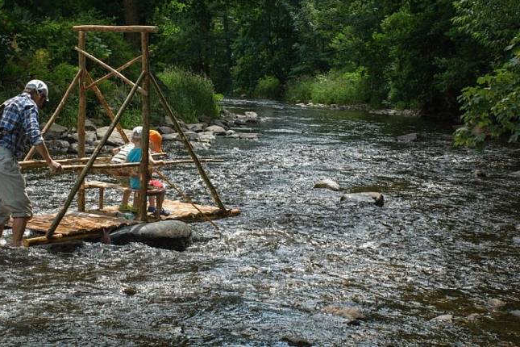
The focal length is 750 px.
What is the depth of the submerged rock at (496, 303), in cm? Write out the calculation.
Endpoints: (487, 303), (506, 304)
True span ≈ 18.4 cm
Span in pixels = sqrt((506 - 487)^2 + (304 - 303)^2) = 19 px
Depth = focal length * true span / span in pixels = 750 * 18.4 / 19 = 726.3 cm
